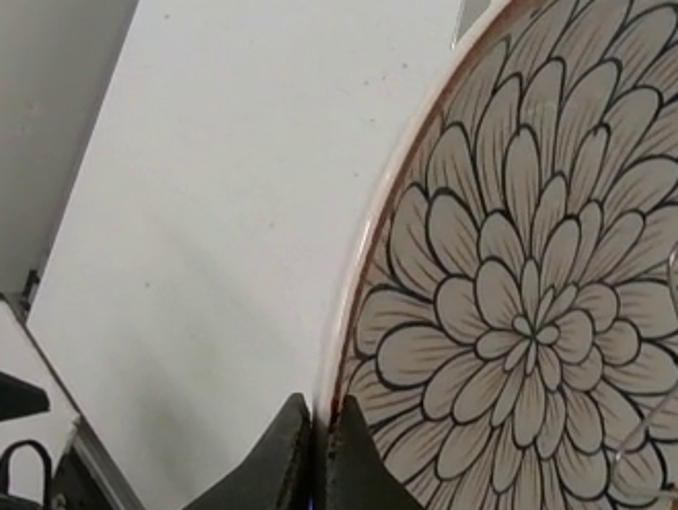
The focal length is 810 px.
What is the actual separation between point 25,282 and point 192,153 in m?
0.347

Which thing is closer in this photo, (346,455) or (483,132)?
(346,455)

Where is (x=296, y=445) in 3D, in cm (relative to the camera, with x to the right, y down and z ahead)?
(-0.6, 2.7, 11.5)

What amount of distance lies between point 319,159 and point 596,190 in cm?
31.1

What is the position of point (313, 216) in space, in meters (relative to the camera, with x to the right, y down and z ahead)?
(-0.015, -0.023, 0.499)

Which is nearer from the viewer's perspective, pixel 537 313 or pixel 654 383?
pixel 537 313

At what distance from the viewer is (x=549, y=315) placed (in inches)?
8.05

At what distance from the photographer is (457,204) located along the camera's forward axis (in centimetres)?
17.4

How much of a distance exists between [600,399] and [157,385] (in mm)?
427

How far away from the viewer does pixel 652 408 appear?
0.240 meters

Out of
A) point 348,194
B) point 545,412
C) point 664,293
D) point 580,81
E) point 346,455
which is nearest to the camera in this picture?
point 346,455

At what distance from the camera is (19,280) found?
2.764ft

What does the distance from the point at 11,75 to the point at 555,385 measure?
0.655 m

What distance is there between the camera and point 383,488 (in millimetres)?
97

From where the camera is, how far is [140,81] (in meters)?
0.664

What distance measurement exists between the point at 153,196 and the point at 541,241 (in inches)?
18.79

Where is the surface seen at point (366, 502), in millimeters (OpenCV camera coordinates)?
(3, 29, 91)

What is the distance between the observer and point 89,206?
70.0 cm

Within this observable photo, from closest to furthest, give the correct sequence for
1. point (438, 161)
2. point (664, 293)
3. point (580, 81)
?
point (438, 161)
point (580, 81)
point (664, 293)

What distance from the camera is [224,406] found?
1.749ft

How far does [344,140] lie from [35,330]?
40.4 centimetres

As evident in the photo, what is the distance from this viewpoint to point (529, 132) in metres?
0.182

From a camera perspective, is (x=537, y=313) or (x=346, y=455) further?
(x=537, y=313)
